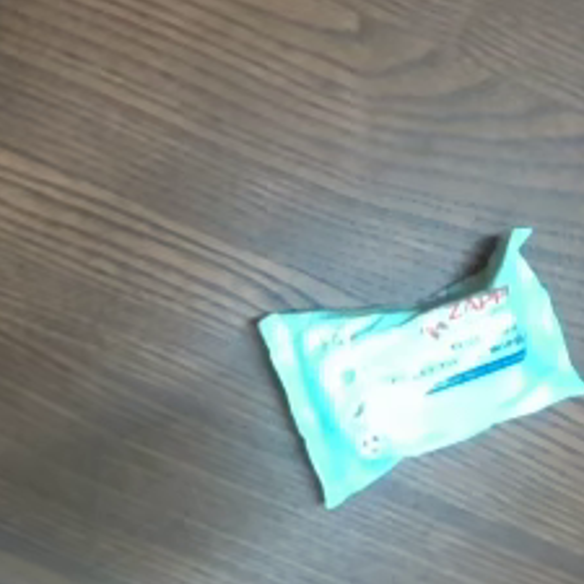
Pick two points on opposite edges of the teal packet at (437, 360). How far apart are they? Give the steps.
Physical size ≈ 12.5 cm
Edges: (290, 414), (556, 318)
Apparent size = √((556 - 290)² + (414 - 318)²) = 283 px
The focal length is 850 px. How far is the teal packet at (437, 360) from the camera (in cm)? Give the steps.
Distance = focal length · physical size / apparent size = 850 · 12.5 / 283 = 37.5 cm
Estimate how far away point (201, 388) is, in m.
0.372
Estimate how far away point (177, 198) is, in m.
0.375
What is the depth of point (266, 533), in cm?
37.1
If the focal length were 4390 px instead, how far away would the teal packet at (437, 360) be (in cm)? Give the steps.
Distance = focal length · physical size / apparent size = 4390 · 12.5 / 283 = 193.9 cm
